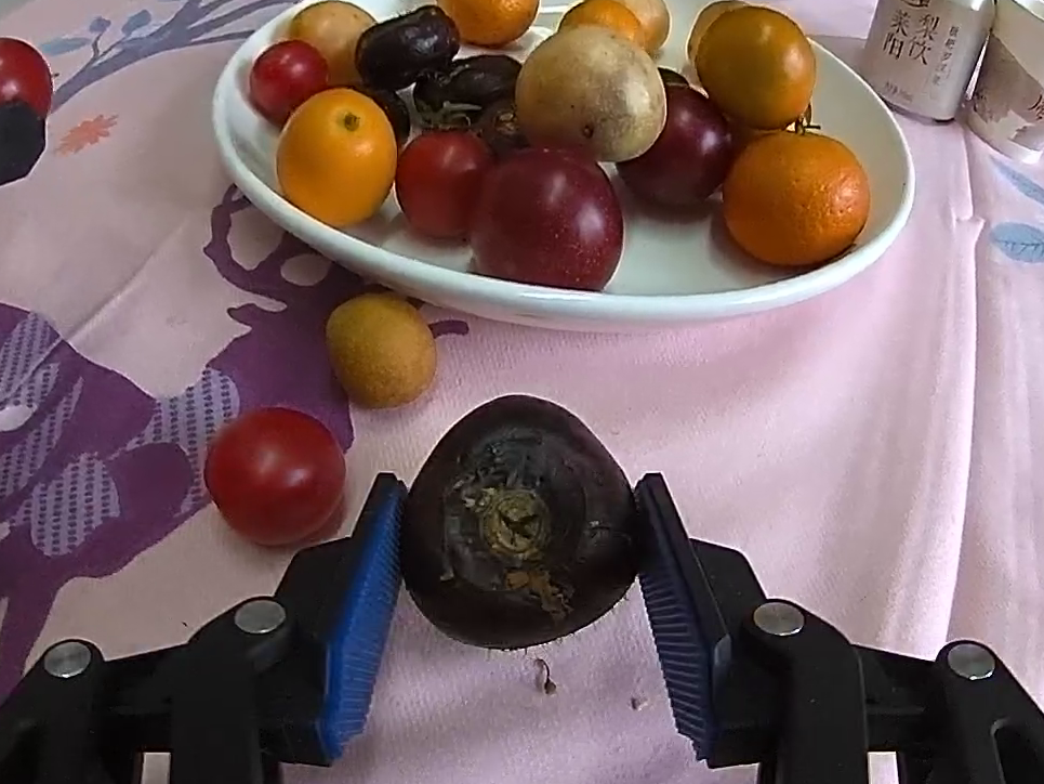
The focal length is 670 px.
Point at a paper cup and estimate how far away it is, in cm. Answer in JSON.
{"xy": [1038, 62], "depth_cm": 24.7}
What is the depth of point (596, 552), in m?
0.103
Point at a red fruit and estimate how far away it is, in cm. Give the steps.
Pixel: (545, 223)
Edge pixels: (477, 205), (623, 228)
Size in the image = √((623 − 477)² + (228 − 205)²) = 148 px
Real size ≈ 3.7 cm
Distance = focal length × real size / size in the image = 670 × 3.7 / 148 = 16.8 cm
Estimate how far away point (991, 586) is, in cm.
13.0
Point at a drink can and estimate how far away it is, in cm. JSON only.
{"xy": [936, 2], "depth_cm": 26.2}
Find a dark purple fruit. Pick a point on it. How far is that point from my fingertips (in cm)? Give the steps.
Where the fingertips would meet: pixel (527, 507), depth ≈ 12.9 cm
Dark purple fruit: pixel (520, 515), depth ≈ 10.6 cm
Forward = object depth − fingertip depth = 10.6 − 12.9 = -2.3 cm
Right of the fingertips ≈ -0.1 cm
Down from the fingertips ≈ -0.5 cm
Total distance = √(forward² + right² + down²) = √((-2.3)² + (-0.1)² + (-0.5)²) = 2.4 cm
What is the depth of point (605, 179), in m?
0.165
